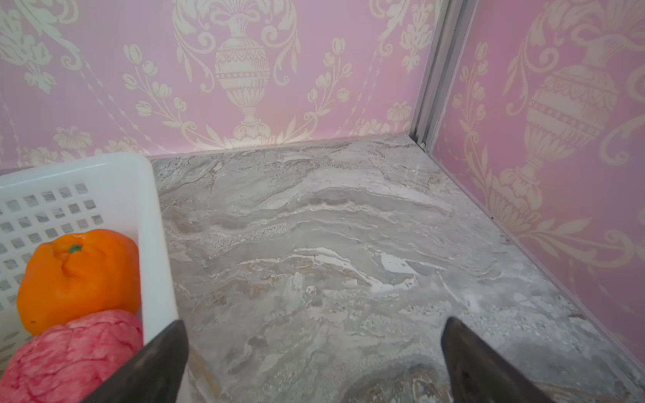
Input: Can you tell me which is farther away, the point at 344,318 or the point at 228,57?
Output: the point at 228,57
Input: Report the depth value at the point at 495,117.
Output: 36.9 cm
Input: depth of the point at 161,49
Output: 34.0 cm
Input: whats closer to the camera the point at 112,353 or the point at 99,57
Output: the point at 112,353
